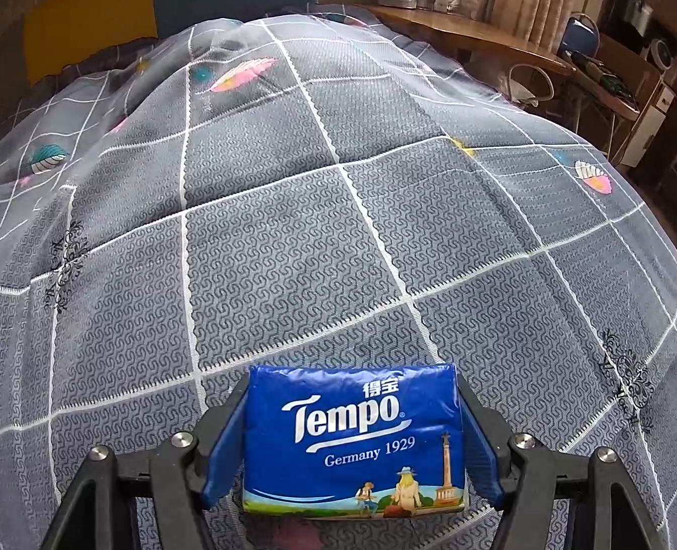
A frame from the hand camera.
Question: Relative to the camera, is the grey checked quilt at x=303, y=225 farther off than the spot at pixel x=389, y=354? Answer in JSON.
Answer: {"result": true}

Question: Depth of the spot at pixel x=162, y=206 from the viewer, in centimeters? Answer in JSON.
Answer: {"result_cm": 18.0}

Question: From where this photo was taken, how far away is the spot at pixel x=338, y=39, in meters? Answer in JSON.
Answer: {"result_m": 0.301}

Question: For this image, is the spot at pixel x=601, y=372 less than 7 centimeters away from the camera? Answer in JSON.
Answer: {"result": false}

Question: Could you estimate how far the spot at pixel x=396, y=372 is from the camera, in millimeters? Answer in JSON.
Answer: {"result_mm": 97}

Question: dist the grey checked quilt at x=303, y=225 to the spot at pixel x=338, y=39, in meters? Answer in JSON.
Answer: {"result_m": 0.294}

